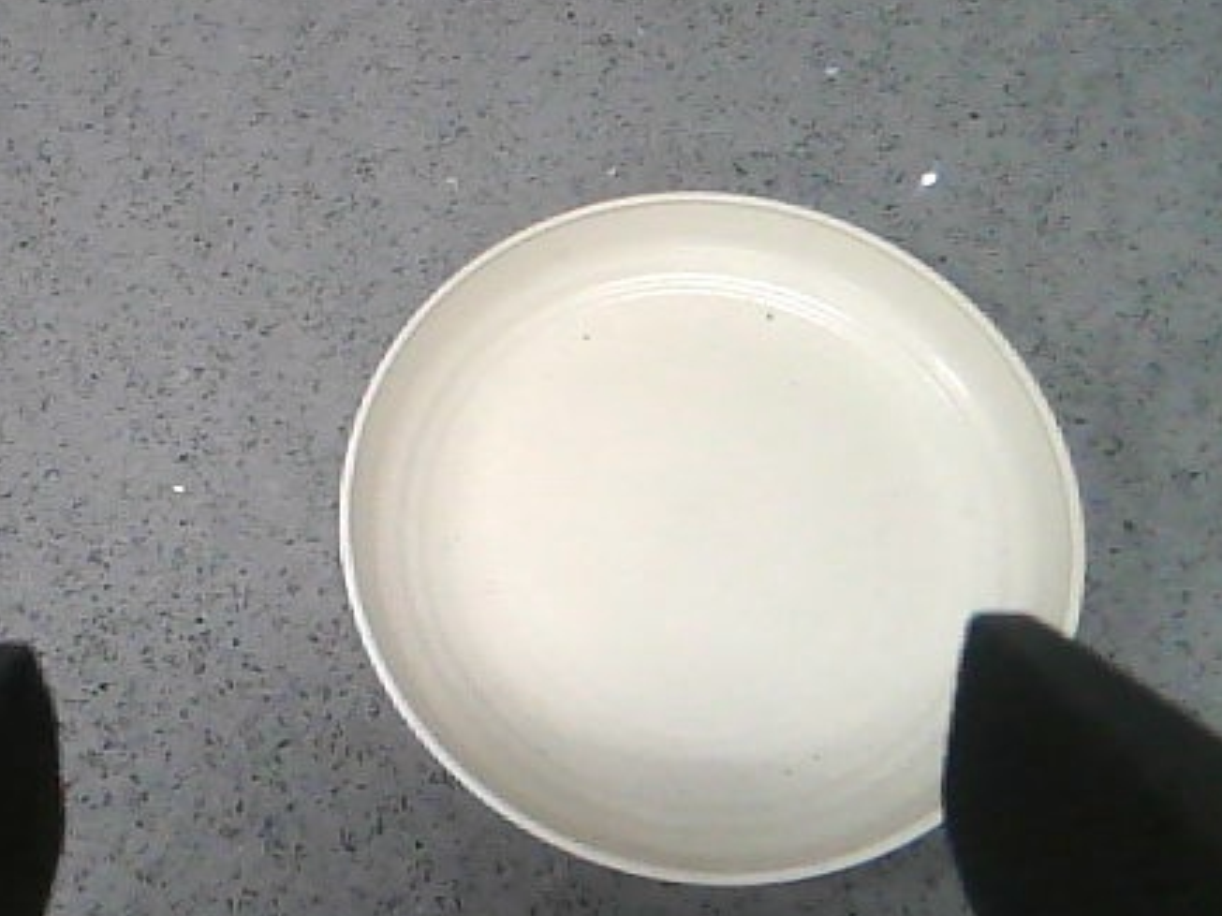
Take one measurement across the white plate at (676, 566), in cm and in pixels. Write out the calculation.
Physical size ≈ 19.1 cm
Edges: (502, 814), (899, 251)
Apparent size = sqrt((899 - 502)^2 + (814 - 251)^2) = 689 px
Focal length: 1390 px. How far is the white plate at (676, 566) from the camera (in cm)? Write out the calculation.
Depth = focal length * physical size / apparent size = 1390 * 19.1 / 689 = 38.5 cm
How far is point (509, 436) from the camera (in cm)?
39.8
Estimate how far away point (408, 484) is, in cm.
38.5
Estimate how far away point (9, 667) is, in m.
0.110
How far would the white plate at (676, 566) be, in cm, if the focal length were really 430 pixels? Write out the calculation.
Depth = focal length * physical size / apparent size = 430 * 19.1 / 689 = 11.9 cm
